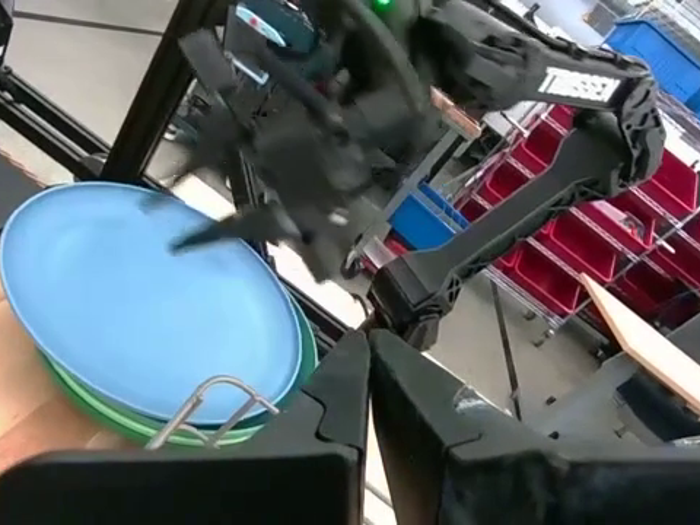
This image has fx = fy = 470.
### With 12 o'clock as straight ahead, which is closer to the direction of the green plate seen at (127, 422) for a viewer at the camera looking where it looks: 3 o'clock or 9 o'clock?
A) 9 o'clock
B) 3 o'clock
A

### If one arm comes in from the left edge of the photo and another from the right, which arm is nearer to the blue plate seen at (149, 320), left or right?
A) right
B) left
B

